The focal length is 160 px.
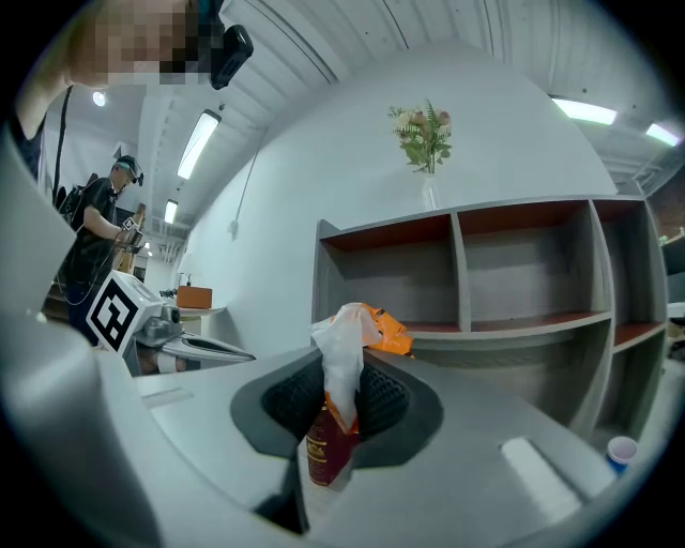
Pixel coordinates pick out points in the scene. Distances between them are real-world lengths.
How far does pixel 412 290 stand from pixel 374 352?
1.076 ft

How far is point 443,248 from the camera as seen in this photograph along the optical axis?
1.160 ft

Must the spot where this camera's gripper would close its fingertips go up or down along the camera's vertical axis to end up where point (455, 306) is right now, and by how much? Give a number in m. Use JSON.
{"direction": "down", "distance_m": 0.028}

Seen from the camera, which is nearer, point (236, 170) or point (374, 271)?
point (374, 271)

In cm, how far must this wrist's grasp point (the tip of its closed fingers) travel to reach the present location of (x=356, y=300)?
35.2

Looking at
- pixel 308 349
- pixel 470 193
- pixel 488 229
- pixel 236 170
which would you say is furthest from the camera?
pixel 236 170

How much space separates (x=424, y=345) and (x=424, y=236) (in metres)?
0.257

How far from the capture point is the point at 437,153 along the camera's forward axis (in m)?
0.315

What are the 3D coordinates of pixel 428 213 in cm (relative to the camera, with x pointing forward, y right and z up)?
(27.0, 15.8, 10.7)

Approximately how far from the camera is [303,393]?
7.2 cm

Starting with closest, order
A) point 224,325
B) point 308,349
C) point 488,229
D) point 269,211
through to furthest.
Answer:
1. point 308,349
2. point 488,229
3. point 269,211
4. point 224,325

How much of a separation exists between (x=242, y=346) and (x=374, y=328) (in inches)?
37.97

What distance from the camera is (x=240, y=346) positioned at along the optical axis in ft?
2.571

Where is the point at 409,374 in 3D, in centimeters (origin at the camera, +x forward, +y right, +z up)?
(6.3, 3.0, -4.7)

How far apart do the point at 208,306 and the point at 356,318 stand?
715 millimetres

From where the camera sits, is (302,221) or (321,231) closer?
(321,231)

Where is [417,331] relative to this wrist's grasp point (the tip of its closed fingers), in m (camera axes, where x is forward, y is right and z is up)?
(0.153, 0.138, -0.053)

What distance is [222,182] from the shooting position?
1.776 m

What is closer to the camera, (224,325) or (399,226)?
(399,226)

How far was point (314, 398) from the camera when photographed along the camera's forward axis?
0.267 feet

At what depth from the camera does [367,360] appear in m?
0.083

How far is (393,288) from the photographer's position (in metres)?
0.406

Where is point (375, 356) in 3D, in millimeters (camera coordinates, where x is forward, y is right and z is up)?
(83, 18, -48)

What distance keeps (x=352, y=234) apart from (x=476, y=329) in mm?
313

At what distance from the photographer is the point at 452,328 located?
0.257 metres

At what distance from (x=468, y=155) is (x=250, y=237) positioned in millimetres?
1092

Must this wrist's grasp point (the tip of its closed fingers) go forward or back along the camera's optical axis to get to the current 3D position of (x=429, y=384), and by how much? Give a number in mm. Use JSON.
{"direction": "back", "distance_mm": 53}
